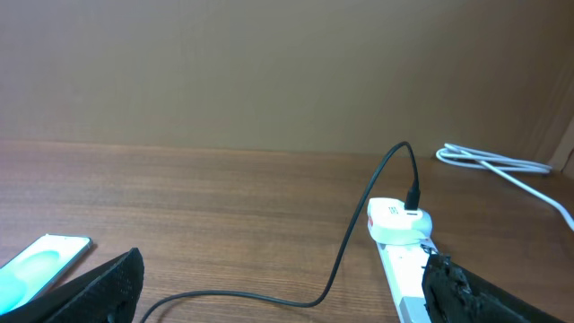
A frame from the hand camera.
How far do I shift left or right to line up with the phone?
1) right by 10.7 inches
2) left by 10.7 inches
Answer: 2
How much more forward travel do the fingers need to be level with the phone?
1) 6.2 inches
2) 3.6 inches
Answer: 1
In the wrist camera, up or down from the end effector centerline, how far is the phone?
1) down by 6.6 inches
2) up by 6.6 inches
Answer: 1
